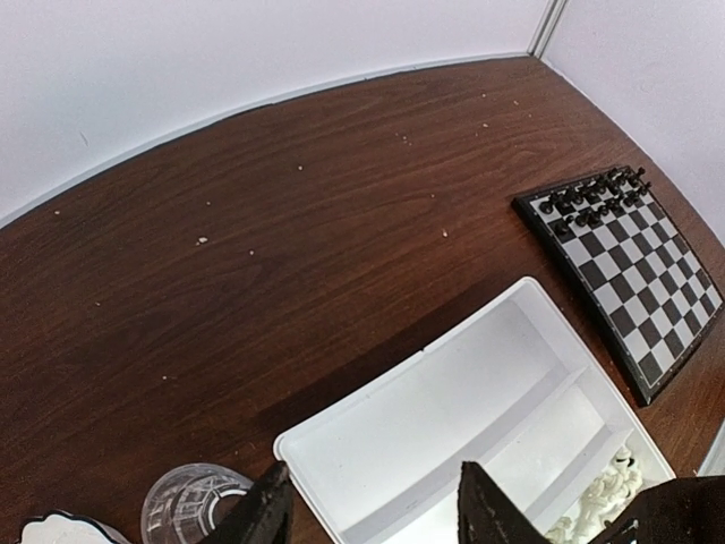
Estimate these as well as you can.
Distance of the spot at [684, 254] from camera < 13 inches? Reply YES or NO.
NO.
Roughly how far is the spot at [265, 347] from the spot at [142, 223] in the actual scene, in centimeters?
20.0 centimeters.
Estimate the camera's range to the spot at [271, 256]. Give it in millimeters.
359 millimeters.
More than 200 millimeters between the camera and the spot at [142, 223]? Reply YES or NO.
YES.
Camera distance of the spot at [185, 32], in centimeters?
34.0 centimeters.
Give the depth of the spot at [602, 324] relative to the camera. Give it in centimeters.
36.1 centimeters.
